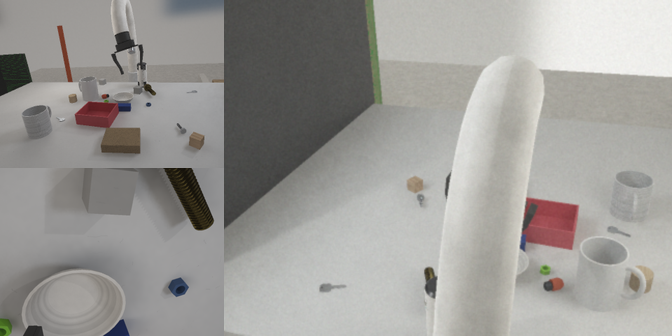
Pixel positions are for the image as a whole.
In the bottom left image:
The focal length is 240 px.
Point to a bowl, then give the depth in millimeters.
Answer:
(74,306), 263 millimeters

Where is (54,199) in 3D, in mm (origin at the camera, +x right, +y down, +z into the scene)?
(-48, -44, 200)

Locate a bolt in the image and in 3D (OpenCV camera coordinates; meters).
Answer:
(184,186), at (0.059, -0.053, 0.192)

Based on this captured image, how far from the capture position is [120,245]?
9.46 inches

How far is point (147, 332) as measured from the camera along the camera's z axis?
1.064 feet

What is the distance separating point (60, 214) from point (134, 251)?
3.36 inches

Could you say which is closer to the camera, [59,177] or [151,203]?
[59,177]

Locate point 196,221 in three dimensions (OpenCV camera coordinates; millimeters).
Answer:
(77, -28, 219)

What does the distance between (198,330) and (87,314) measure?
182 mm

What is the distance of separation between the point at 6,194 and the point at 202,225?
0.171 meters

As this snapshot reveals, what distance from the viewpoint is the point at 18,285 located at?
0.236 metres

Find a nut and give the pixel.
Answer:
[179, 290]

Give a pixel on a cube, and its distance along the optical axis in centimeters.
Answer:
(108, 187), 17.1 centimeters

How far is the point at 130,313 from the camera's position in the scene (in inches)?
11.64

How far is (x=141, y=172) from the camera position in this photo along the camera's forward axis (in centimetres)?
20.6

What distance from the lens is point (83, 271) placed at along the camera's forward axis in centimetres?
21.1

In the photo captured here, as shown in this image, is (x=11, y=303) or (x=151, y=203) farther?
(x=11, y=303)

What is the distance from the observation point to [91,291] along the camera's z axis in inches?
10.11

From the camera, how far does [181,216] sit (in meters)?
0.239

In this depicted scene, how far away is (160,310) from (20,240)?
19.3 cm
